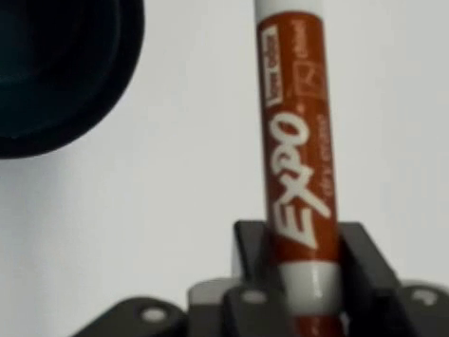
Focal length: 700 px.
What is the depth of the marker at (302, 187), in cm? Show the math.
Actual span ≈ 1.5 cm
Edge pixels: (266, 190), (334, 185)
Span in the image = sqrt((334 - 266)^2 + (190 - 185)^2) = 68 px
Depth = focal length * actual span / span in the image = 700 * 1.5 / 68 = 15.4 cm
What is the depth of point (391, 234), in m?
0.417
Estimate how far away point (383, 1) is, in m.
0.364
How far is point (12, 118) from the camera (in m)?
0.277
